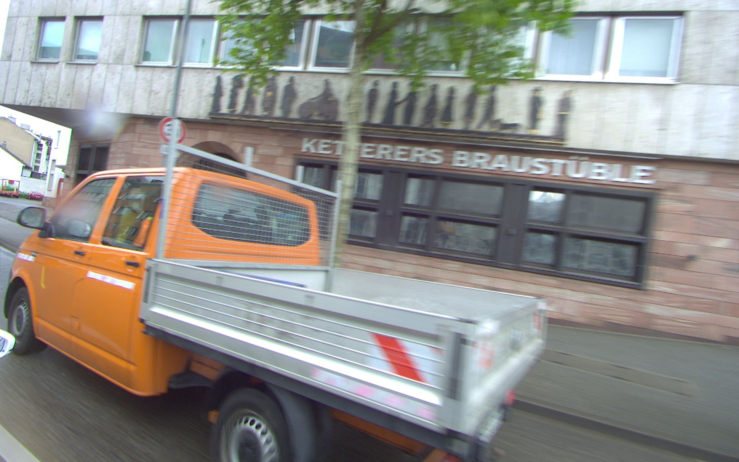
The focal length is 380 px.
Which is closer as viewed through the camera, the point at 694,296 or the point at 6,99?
the point at 694,296

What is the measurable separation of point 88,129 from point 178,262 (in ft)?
55.6

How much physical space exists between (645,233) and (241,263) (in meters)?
9.52

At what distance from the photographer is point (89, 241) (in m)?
3.01

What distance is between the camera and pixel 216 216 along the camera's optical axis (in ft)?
8.50

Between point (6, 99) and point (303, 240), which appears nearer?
point (303, 240)

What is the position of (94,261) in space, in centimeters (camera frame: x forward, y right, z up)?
(307, -224, -15)

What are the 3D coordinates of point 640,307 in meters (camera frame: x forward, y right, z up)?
(8.67, 6.14, -1.45)

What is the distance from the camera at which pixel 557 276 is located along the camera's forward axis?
919 cm

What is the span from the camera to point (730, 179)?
8365 mm

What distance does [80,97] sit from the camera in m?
13.0

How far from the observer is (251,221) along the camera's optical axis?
276cm

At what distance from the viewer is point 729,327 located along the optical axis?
823 centimetres

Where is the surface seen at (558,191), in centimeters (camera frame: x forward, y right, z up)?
(945, 467, 118)

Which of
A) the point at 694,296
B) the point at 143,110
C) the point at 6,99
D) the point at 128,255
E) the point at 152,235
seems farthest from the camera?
the point at 6,99

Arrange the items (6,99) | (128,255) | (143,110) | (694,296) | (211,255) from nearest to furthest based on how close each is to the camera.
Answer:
(211,255) → (128,255) → (694,296) → (143,110) → (6,99)

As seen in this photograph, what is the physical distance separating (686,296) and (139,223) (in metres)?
10.5

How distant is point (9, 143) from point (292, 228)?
10868 centimetres

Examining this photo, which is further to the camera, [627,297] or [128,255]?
[627,297]

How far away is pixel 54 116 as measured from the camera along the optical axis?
570 inches

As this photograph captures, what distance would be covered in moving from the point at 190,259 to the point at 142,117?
12.7 meters

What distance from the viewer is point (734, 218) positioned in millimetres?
8280

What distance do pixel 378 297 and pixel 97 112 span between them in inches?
541
